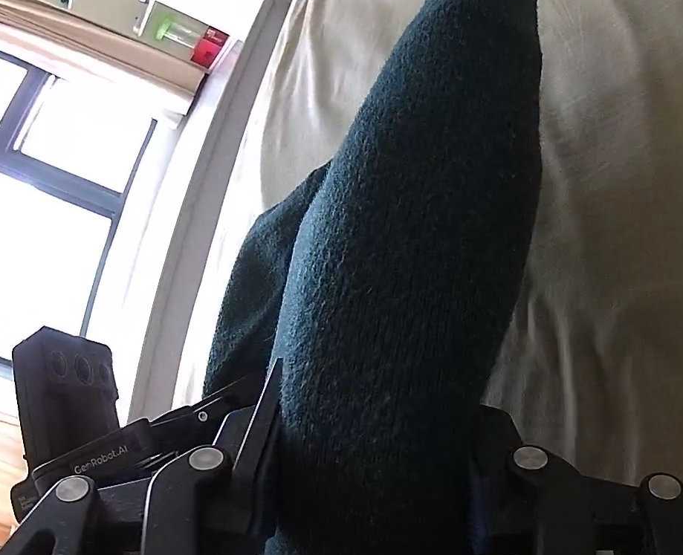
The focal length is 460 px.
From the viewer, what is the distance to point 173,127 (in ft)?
8.315

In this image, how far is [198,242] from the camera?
1.631 meters

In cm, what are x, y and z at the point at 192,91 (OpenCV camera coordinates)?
(-90.3, -109.1, 248.2)

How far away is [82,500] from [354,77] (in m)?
0.454

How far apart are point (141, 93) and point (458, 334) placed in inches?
113.91

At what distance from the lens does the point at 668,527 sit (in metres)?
0.061

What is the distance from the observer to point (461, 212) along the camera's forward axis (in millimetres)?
98

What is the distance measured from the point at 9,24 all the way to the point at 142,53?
36.26 inches

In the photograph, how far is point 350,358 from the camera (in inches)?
3.87

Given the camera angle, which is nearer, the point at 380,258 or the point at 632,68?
the point at 380,258

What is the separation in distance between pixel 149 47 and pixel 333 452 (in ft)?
9.338

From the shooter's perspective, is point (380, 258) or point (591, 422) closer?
point (380, 258)

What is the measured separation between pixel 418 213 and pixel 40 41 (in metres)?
2.936

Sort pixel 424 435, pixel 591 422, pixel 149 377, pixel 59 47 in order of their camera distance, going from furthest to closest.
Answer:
pixel 59 47, pixel 149 377, pixel 591 422, pixel 424 435

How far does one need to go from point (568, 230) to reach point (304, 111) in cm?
42.4

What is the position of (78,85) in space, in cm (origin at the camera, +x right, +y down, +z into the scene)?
(-170.8, -119.7, 241.5)

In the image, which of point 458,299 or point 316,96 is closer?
point 458,299

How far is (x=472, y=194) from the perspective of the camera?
0.323 feet

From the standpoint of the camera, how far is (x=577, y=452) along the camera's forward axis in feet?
0.504

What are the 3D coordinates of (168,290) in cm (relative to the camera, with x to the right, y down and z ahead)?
(-61.1, 5.0, 154.5)

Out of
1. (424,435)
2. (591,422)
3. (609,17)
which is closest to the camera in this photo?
(424,435)

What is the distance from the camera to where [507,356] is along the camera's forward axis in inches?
7.76

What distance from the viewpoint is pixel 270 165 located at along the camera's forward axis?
1.898 ft
